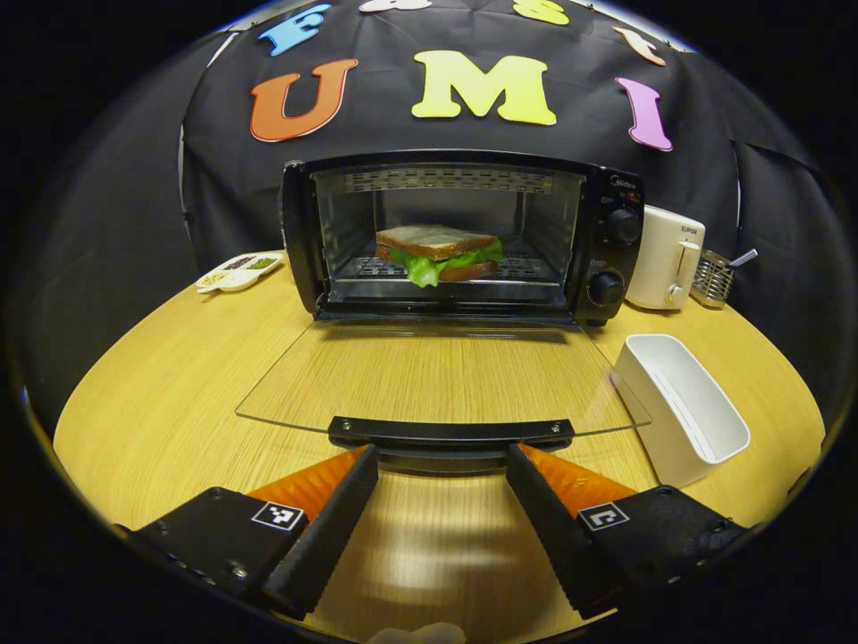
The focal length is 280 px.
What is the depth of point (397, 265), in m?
0.312
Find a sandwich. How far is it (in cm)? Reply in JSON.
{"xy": [444, 253], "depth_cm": 26.6}
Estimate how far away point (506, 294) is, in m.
0.279
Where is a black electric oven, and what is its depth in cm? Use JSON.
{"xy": [559, 207], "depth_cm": 26.7}
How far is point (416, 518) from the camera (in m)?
0.129
